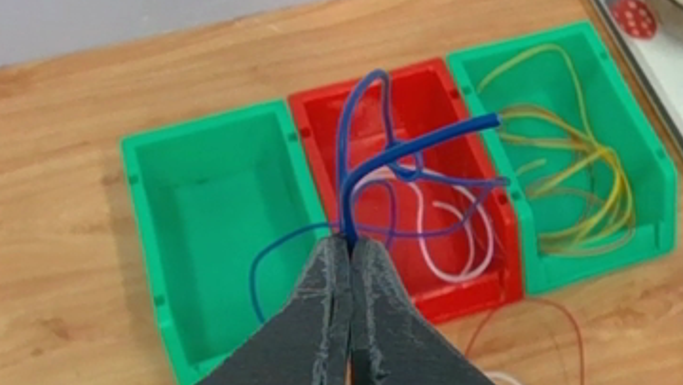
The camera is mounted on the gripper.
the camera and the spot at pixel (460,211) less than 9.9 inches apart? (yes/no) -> No
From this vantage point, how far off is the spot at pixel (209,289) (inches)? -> About 23.7 inches from the camera.
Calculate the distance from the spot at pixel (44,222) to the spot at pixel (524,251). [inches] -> It's about 14.1 inches.
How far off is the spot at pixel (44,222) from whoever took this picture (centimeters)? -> Estimated at 62.7 centimeters.
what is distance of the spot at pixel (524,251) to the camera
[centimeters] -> Depth: 55.5 centimeters.
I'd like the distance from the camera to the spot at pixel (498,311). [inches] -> That's 23.6 inches.
